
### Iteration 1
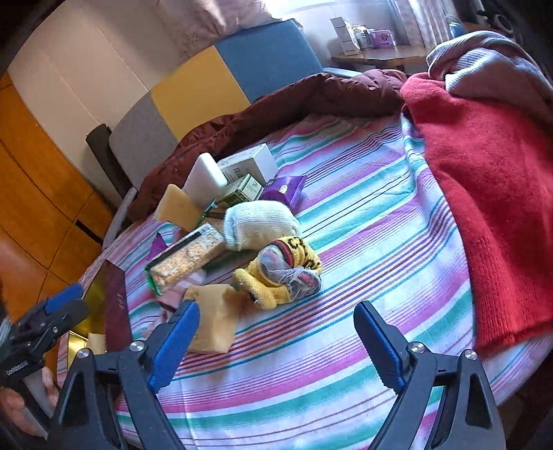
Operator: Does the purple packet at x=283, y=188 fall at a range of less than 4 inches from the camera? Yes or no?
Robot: No.
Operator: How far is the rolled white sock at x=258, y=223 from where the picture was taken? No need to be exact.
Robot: That's 8 inches.

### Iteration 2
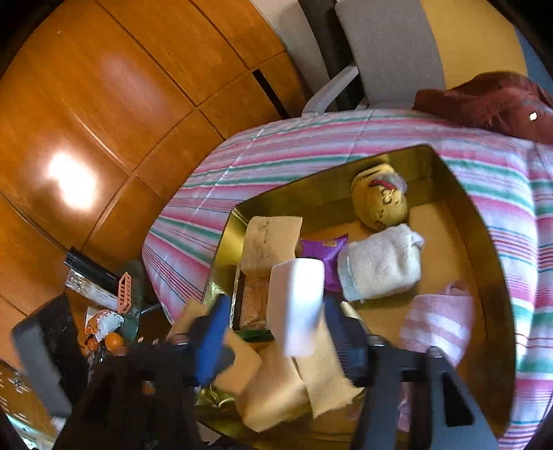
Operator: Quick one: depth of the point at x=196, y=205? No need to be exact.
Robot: Roughly 20 inches.
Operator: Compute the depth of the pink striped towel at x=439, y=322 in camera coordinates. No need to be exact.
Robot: The camera is 4 inches from the pink striped towel at x=439, y=322.
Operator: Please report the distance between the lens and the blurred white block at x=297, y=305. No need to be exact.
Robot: I'd say 4 inches.
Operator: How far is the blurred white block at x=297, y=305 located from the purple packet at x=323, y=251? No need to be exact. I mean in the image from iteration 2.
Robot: Around 4 inches, point to point.

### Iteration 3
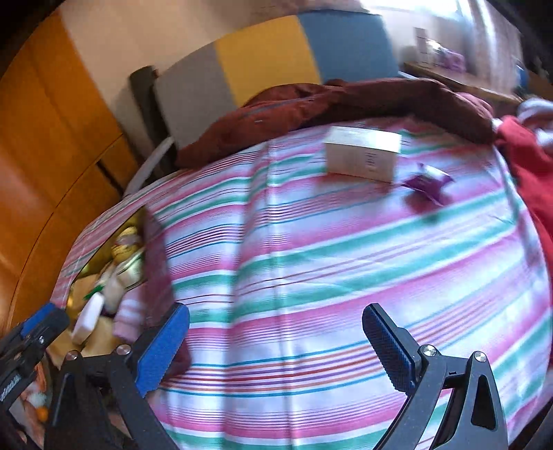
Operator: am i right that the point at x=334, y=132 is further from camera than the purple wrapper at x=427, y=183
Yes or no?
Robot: Yes.
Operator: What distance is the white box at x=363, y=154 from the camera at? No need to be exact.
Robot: Looks like 9 inches.
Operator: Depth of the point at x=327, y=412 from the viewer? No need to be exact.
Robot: I'd say 5 inches.

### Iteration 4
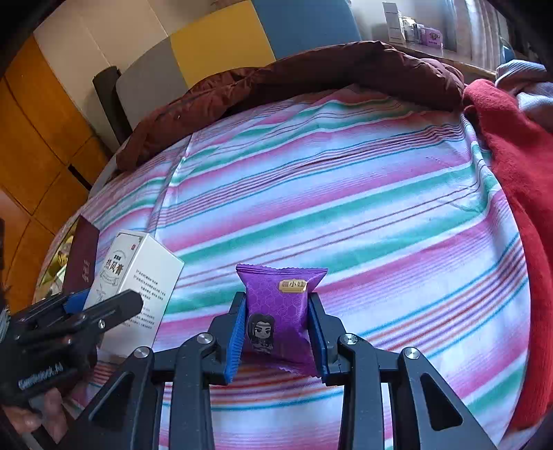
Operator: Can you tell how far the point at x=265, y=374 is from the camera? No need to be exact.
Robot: Roughly 4 inches.
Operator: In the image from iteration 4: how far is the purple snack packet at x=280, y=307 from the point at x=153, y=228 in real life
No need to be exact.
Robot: 8 inches or so.
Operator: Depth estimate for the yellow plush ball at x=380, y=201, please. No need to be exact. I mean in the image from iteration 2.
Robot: Estimated at 7 inches.
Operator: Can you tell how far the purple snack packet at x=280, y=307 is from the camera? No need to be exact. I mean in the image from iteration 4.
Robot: About 4 inches.
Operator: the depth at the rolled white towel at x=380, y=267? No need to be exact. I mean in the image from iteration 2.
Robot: I'd estimate 6 inches.
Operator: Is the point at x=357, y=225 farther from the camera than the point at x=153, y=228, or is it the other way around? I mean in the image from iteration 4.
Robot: The point at x=153, y=228 is more distant.
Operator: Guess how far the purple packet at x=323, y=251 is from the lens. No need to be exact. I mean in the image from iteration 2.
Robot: The camera is 8 inches from the purple packet at x=323, y=251.
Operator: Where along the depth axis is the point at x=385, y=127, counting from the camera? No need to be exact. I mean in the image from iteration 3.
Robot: The depth is 12 inches.
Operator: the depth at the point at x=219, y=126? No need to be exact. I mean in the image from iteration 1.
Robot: Somewhere near 21 inches.
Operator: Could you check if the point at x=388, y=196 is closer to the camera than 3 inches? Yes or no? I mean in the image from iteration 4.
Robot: No.
